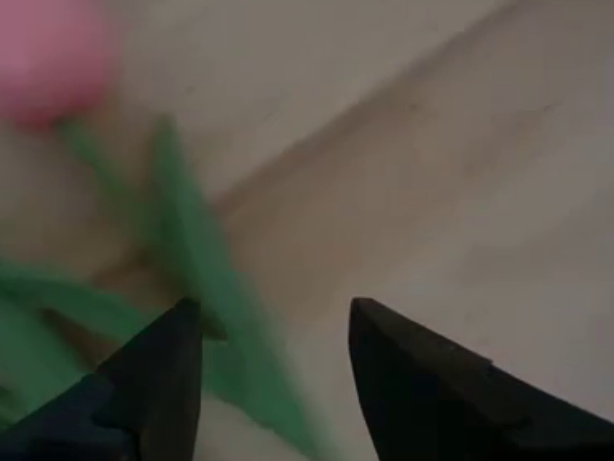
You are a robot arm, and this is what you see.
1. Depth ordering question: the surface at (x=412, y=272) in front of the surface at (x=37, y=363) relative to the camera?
no
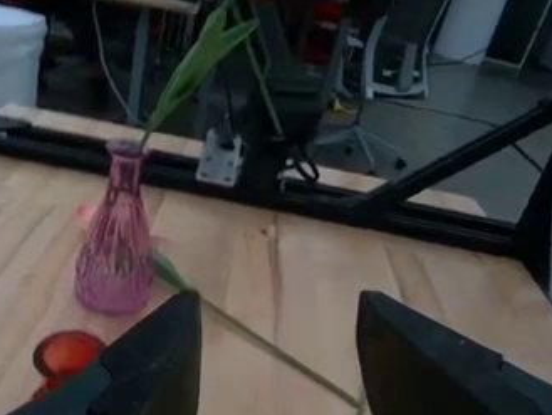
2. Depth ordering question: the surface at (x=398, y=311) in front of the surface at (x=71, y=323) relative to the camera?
yes
